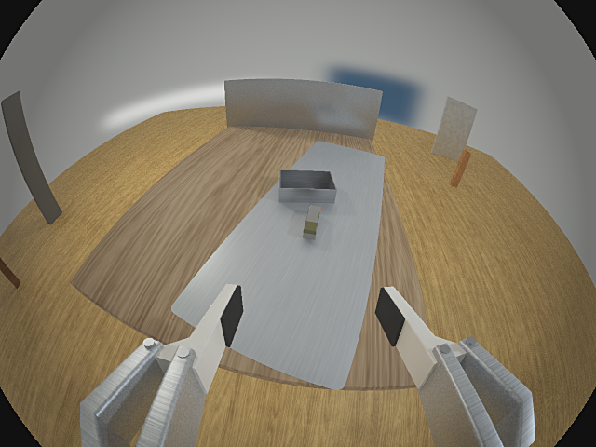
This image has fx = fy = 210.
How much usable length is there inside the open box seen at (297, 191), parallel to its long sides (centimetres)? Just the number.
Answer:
10
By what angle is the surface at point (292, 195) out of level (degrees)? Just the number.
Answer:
90
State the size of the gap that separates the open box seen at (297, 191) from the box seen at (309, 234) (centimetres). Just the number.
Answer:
3
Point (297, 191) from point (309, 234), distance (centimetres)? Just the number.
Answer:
9
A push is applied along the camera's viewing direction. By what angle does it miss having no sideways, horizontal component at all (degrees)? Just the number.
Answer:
48
